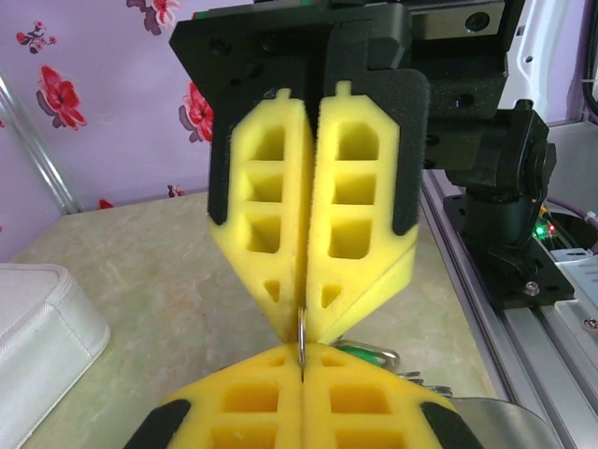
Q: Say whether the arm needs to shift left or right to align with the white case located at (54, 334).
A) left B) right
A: A
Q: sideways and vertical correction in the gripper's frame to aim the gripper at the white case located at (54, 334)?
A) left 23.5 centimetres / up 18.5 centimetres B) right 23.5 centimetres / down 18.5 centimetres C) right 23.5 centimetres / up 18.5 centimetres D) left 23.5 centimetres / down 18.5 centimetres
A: D
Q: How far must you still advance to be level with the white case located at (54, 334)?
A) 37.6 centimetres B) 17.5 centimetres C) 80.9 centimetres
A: B
